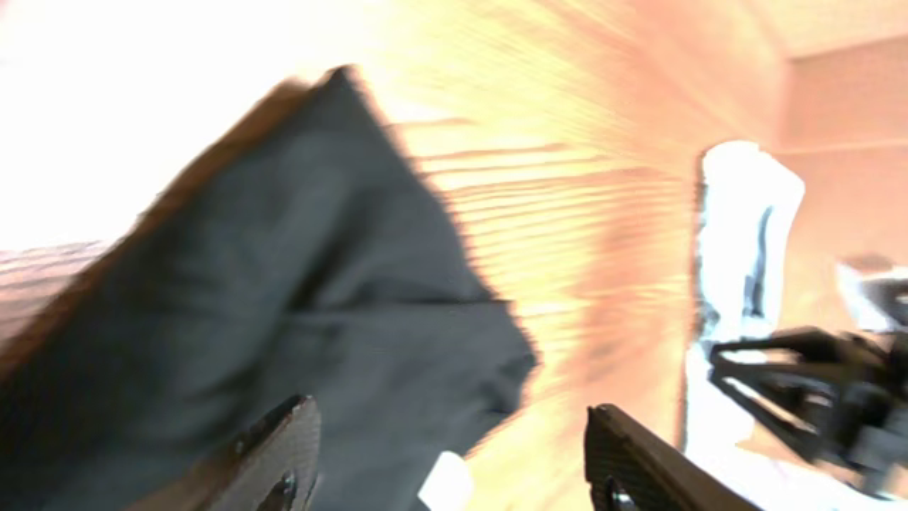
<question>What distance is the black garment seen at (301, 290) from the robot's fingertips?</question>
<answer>Roughly 13.3cm.</answer>
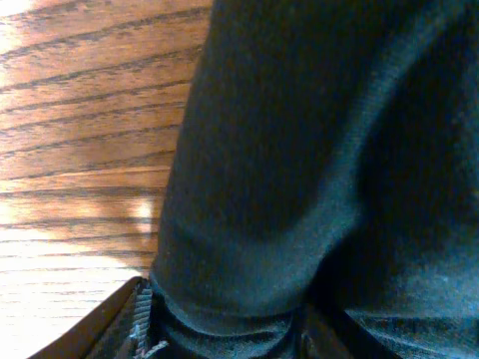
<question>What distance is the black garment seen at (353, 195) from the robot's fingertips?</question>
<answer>Roughly 4.7cm.</answer>
